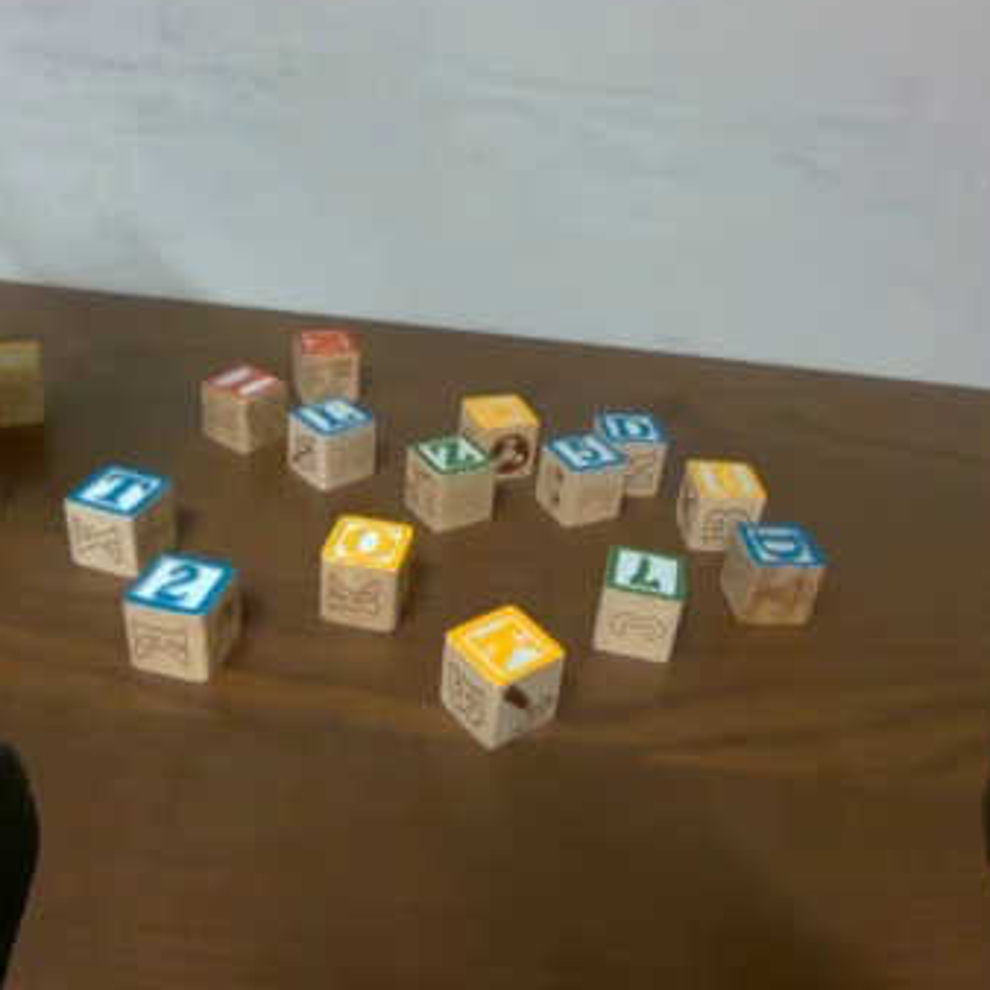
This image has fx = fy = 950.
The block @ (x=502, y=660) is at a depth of three hundred nine millimetres.
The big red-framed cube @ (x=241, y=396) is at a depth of four hundred forty-seven millimetres.
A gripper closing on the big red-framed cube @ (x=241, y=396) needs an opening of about thirty-nine millimetres.
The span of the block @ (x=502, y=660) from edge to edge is forty-four millimetres.
